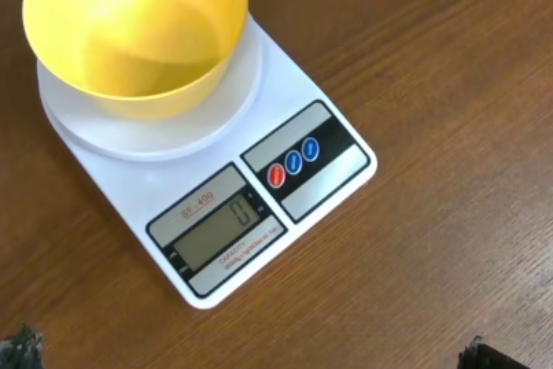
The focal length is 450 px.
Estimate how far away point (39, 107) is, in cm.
31.0
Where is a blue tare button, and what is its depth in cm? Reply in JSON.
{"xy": [312, 146], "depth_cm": 28.8}
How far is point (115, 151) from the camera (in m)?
0.266
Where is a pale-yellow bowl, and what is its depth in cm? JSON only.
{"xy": [135, 21], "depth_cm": 28.4}
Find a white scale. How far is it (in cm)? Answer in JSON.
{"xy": [217, 205], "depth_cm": 27.3}
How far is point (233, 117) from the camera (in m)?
0.278
